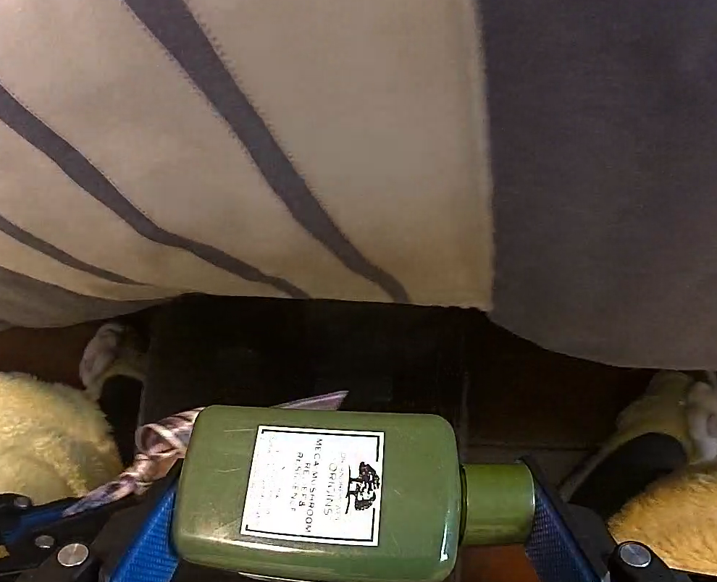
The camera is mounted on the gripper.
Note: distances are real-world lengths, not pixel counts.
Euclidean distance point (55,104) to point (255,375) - 192 mm.
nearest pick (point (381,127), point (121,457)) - Point (381,127).
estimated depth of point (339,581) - 78 mm.
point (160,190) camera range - 103 mm.
